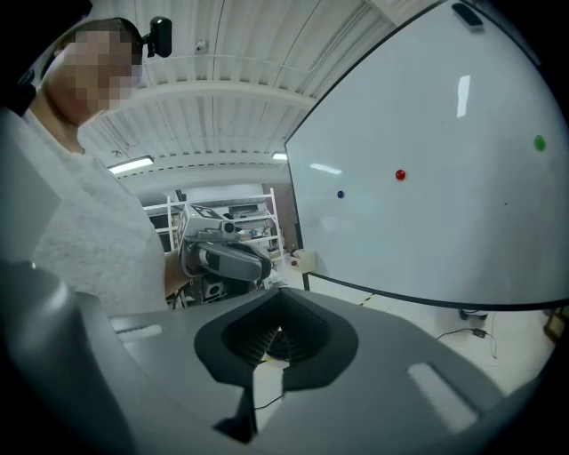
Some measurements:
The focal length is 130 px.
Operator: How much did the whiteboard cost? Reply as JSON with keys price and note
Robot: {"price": null, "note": "can't tell the price from a photo"}
Operator: For this image, is the camera closer to the surface at (x=230, y=139) or not, when compared with the surface at (x=378, y=258)? Yes or no?
Robot: no
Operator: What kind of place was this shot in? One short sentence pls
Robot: It looks like an indoor workshop or lab with a white ceiling and shelving at the back.
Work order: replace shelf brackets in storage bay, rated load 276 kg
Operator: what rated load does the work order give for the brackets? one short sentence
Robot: The work order gives a rated load of 276 kg.
Operator: What's the distance from my viewpoint to the surface at (x=201, y=150) (metres)? Digits only.
Robot: 2.17
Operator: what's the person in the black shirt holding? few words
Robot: The shirt is white or light grey, not black; they're holding a grey device.
Operator: Out of the surface at (x=212, y=190) and the red magnet at (x=400, y=176), which one is the farther away?
Robot: surface at (x=212, y=190)
